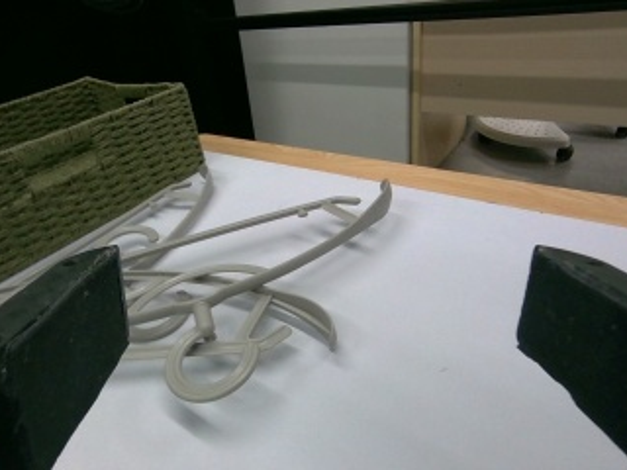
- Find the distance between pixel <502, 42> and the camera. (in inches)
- 50.3 in.
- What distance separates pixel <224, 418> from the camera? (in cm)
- Maybe 26.8 cm.
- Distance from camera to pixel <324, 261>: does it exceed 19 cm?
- Yes
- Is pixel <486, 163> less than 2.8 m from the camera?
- Yes
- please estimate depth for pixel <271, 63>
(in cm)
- Looks like 161.2 cm.
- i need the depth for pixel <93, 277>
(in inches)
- It's about 3.0 in away.
